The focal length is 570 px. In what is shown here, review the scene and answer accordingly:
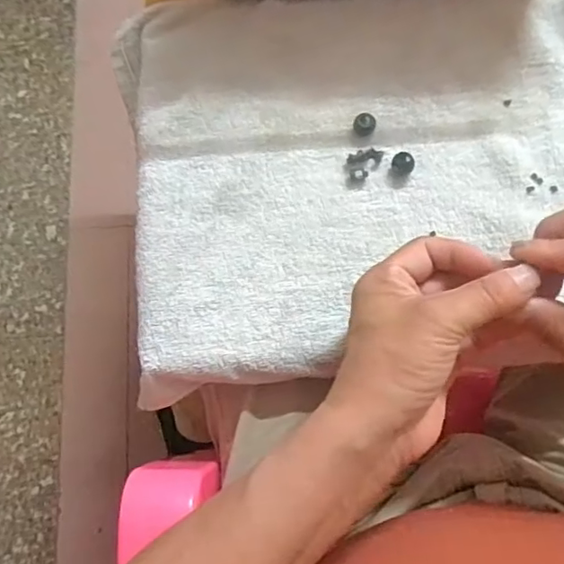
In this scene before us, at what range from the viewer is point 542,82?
0.42 m

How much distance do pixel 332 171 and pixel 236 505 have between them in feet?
0.76

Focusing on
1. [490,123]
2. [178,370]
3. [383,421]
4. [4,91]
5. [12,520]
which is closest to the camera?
[383,421]

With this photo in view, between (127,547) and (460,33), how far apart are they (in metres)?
0.42

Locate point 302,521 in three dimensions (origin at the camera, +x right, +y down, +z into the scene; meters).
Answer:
(0.010, 0.118, 0.280)

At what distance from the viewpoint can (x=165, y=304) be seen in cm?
38.3

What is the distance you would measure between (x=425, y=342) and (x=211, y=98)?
0.26 meters

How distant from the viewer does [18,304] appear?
916mm

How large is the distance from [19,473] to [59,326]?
224 mm

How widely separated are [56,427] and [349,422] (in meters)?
0.71

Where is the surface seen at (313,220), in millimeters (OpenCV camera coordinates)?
(22, -43, 395)

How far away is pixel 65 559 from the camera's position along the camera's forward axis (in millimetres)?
808

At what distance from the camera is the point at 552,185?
1.304 feet

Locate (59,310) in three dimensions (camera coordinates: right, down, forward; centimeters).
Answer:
(-35.6, 4.5, 91.4)

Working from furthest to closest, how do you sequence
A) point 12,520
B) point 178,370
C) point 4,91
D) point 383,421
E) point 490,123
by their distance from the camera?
point 4,91 > point 12,520 > point 490,123 > point 178,370 > point 383,421

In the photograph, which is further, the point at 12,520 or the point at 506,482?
the point at 12,520

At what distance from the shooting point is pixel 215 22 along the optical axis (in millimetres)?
447

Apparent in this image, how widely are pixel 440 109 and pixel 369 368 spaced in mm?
227

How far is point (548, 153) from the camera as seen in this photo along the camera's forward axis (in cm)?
40.4

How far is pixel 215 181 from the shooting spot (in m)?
0.41

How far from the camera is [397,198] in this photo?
398mm

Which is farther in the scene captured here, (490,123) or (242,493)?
(490,123)

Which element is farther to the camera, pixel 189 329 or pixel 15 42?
pixel 15 42
